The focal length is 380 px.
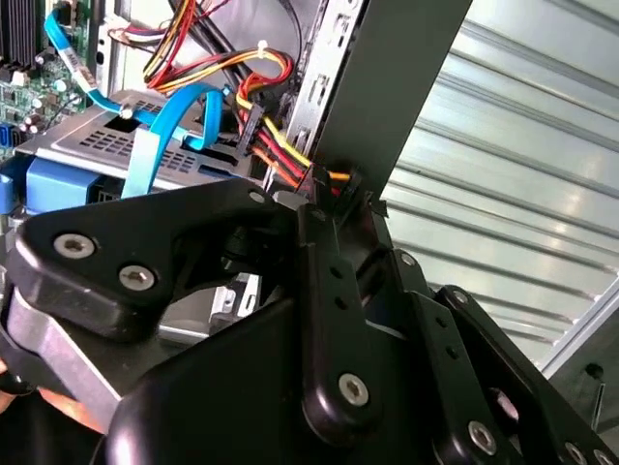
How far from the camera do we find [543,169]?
0.36 metres

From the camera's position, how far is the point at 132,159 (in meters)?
0.13

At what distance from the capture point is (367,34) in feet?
0.46

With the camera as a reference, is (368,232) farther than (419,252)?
No

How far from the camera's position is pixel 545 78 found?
0.32 meters

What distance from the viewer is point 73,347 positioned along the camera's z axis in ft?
0.21

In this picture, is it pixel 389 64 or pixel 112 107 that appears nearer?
pixel 389 64

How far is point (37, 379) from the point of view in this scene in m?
0.08

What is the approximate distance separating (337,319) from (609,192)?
429mm

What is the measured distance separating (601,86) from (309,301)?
1.245ft

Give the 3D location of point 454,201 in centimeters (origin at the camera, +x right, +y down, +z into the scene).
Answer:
(14.4, -2.9, 37.6)

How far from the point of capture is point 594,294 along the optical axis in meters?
0.45

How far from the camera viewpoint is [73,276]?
2.48 inches

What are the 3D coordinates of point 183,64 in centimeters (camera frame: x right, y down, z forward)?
(-9.5, -12.6, 28.9)

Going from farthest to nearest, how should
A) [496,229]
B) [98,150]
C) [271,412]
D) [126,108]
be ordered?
[496,229] > [126,108] > [98,150] > [271,412]

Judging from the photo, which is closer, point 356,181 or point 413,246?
point 356,181

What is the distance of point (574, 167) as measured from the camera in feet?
1.20

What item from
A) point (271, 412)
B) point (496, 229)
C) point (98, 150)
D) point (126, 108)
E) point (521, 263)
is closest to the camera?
point (271, 412)

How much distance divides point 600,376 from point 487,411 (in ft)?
7.42

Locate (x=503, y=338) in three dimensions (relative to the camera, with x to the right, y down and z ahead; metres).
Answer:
(0.054, 0.030, 0.106)

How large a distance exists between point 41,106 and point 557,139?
1.438 ft

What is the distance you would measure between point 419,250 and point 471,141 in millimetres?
121

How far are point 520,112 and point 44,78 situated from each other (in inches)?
15.25
